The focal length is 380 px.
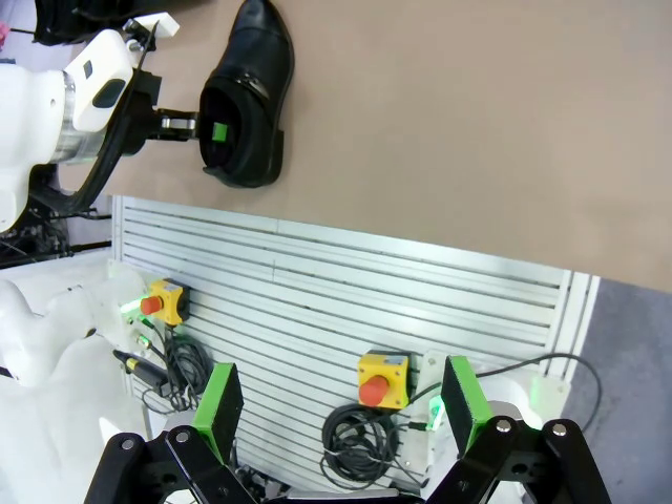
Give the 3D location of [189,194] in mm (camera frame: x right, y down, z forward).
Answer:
(-229, -100, 565)

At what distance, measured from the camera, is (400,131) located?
1.366 feet

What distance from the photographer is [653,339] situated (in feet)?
3.412

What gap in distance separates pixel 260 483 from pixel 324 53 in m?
0.885

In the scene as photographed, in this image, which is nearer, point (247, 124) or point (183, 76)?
point (247, 124)

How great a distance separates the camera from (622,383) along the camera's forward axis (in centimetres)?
110.4

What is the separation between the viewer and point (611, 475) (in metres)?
1.133

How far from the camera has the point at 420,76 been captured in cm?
39.4

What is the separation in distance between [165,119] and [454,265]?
0.431 metres

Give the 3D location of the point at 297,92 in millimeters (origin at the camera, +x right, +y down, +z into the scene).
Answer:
(-49, -213, 461)

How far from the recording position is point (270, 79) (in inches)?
16.65

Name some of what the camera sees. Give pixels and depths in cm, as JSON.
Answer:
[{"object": "yellow stop button", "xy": [380, 380], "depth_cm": 55.0}, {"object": "slatted panel", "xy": [347, 284], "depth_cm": 62.8}]

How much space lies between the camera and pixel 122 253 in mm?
884

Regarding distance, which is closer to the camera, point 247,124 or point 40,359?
point 247,124

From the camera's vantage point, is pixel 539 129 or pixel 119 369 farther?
pixel 119 369

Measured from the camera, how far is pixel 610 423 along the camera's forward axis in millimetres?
1130

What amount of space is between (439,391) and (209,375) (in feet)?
1.643

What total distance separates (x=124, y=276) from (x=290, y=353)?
457mm
